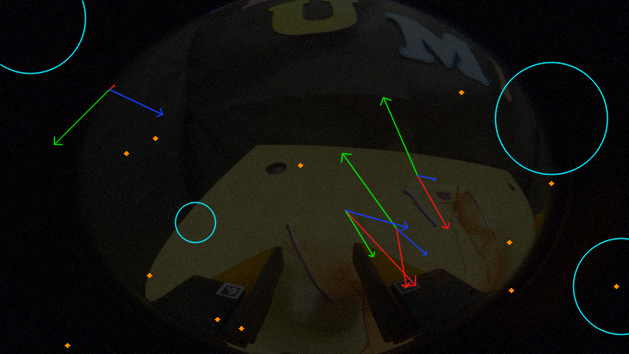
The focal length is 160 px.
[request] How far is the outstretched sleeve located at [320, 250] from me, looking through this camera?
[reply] 8.1 inches
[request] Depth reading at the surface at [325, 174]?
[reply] 14.8 inches
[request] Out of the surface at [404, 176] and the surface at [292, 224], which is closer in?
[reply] the surface at [292, 224]
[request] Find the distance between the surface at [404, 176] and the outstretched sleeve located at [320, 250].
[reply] 11.5 inches
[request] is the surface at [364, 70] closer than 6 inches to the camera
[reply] no
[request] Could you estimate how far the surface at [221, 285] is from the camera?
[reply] 2.4 inches
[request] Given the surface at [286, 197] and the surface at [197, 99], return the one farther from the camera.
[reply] the surface at [197, 99]
